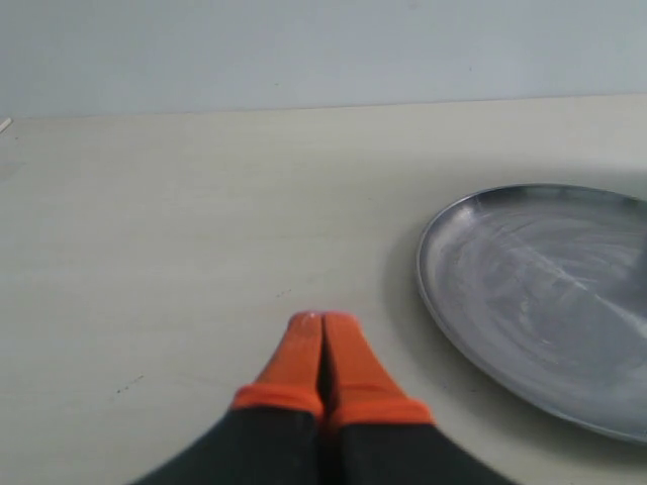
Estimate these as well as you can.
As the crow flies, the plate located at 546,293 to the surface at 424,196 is 15.2 centimetres.
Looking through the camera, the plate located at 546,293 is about 37.0 centimetres away.
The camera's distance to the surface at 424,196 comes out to 48.3 centimetres.
